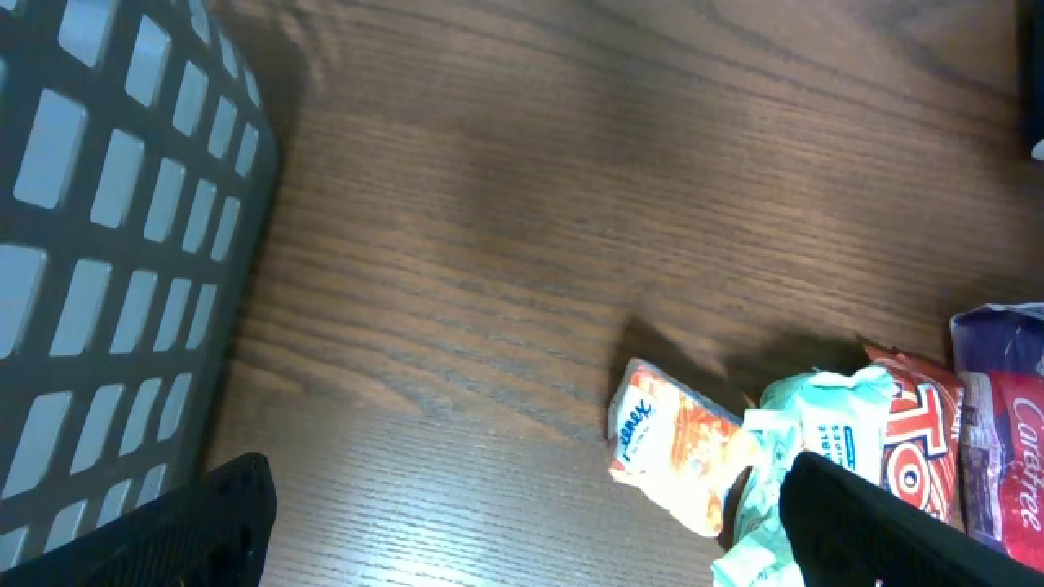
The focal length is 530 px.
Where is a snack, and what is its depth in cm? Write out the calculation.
Location: (679, 441)
Opposite edges: (610, 411), (732, 484)
Apparent size = sqrt((732 - 610)^2 + (484 - 411)^2) = 142 px
True size: about 5.7 cm
Distance from the camera = focal length * true size / apparent size = 530 * 5.7 / 142 = 21.3 cm
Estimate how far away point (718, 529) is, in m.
0.227
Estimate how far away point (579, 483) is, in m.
0.254
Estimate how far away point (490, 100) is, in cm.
27.2
